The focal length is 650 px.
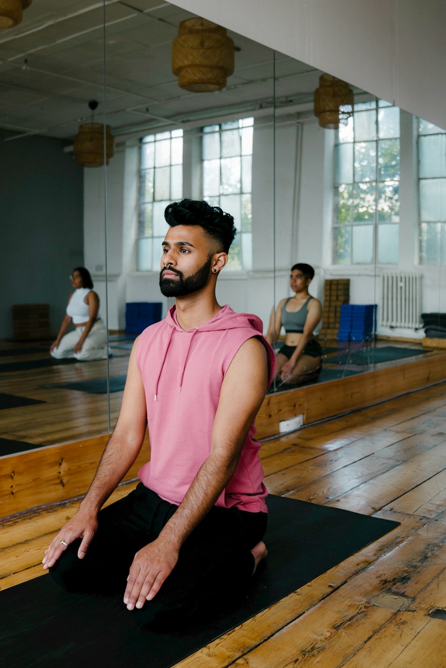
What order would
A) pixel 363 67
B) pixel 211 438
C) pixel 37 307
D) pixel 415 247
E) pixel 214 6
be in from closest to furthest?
pixel 211 438 → pixel 37 307 → pixel 214 6 → pixel 363 67 → pixel 415 247

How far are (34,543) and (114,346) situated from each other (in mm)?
950

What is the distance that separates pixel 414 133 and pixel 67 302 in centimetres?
382

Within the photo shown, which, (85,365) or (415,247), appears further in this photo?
(415,247)

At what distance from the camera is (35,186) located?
2.61 m

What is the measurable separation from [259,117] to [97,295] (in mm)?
1582

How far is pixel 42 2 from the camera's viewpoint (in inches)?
96.7

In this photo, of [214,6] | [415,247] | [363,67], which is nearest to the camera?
[214,6]

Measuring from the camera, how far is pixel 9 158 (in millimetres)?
2508

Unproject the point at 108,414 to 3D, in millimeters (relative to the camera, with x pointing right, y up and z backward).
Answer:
(-535, -374, -3051)

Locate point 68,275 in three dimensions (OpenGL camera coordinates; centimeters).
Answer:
(-64, 24, -270)

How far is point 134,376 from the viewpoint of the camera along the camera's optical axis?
209 cm

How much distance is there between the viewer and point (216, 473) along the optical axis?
180 centimetres

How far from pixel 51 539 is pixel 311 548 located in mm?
952

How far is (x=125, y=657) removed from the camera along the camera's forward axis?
5.33 ft

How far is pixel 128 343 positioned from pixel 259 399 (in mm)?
1274

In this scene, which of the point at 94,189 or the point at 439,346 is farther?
the point at 439,346

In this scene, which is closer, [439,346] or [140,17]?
[140,17]

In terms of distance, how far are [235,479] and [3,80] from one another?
1686mm

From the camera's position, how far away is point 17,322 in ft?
8.38

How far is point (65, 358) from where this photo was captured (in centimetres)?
274

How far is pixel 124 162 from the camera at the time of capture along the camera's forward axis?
2.94m

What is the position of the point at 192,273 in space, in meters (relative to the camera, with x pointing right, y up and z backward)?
(-0.09, 0.18, -1.94)
